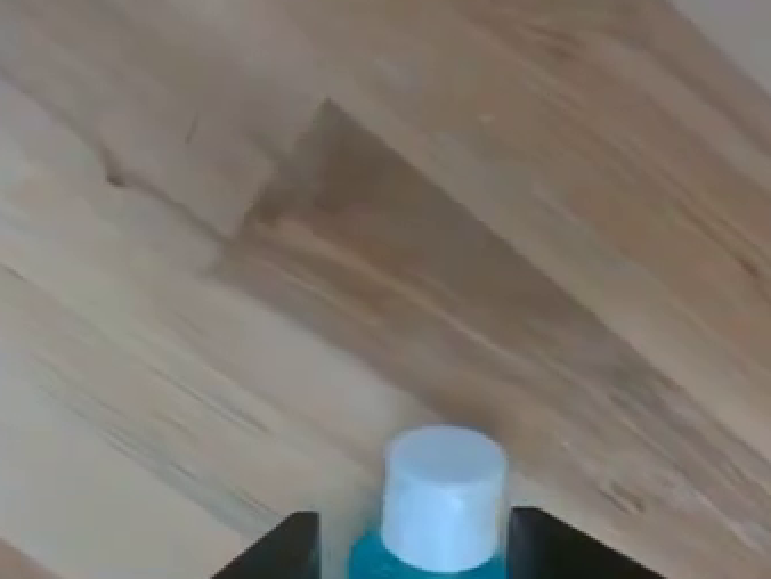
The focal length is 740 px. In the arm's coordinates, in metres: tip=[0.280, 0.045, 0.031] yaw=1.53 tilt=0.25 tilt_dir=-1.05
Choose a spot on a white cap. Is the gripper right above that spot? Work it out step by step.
White cap: at (443, 500)
Spot straight below the gripper: (450, 399)
Gap right in the picture ≈ 0.001 m
Gap up in the picture ≈ -0.011 m
Picture right, in the arm's axes = (cos(yaw), sin(yaw)) = (cos(1.53), sin(1.53)) = (0.041, 0.999)
Picture up, in the arm's axes = (-sin(yaw), cos(yaw)) = (-0.999, 0.041)
Move = gap right × picture right + gap up × picture up = 0.001 × (0.041, 0.999) + (-0.011) × (-0.999, 0.041) = (0.011, 0.001) m
Goal = tip + move = (0.280, 0.045) + (0.011, 0.001) = (0.291, 0.046) m
Length of the move = √(0.011² + 0.001²) = 0.011 m
Lined up (within 0.02 m)? 0.011 < 0.02, so yes
